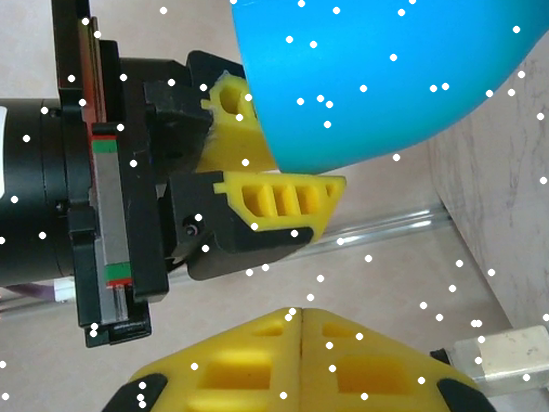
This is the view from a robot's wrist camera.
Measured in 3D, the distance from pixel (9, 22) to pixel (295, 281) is 59.8 centimetres.
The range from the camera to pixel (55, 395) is 70.1 centimetres.
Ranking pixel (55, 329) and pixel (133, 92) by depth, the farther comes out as pixel (55, 329).
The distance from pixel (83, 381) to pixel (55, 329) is 18.8 centimetres.
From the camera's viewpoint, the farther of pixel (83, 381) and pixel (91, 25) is pixel (83, 381).
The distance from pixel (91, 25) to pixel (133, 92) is 2.9 centimetres.
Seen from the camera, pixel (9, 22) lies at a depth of 62.7 centimetres.
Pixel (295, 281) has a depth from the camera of 76.6 centimetres.
